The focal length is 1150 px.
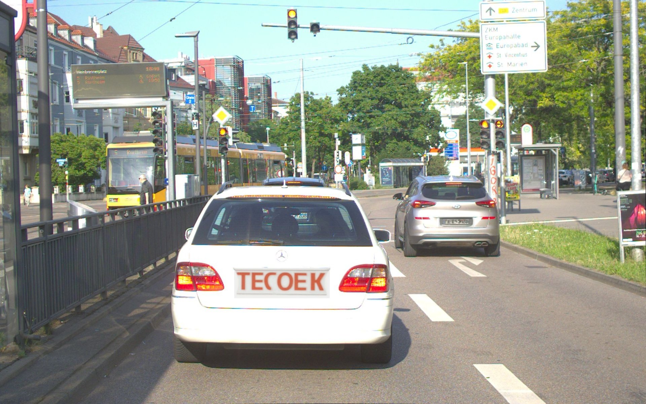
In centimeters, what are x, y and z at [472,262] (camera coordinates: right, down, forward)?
(287, 121, 2180)

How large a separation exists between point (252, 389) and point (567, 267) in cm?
1286

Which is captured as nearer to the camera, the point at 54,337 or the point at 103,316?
the point at 54,337

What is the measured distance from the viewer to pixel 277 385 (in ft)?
28.4

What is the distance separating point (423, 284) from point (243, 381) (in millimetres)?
8830

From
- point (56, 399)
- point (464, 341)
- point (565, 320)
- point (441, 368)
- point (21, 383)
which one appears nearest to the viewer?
point (56, 399)

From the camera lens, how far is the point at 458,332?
11.7m

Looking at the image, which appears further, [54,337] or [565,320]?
[565,320]

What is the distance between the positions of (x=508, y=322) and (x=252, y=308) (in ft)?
16.5

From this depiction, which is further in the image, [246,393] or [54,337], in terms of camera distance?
[54,337]

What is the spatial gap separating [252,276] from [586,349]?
3.84 m

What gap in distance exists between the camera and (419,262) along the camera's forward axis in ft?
72.0

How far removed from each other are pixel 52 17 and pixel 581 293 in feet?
28.5

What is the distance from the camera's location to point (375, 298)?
8163 mm

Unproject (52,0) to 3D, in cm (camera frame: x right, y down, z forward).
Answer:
(-243, -178, 1047)

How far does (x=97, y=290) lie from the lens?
11850mm

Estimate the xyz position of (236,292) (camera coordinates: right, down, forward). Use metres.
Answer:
(-0.62, 0.69, 8.40)

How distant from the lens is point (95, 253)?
11.8 meters

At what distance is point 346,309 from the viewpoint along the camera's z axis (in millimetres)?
8371

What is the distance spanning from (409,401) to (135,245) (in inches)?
269

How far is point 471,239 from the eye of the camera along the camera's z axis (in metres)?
22.4

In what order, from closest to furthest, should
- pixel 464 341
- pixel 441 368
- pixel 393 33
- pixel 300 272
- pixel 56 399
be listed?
pixel 56 399 < pixel 300 272 < pixel 441 368 < pixel 464 341 < pixel 393 33

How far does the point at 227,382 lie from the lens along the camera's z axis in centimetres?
881
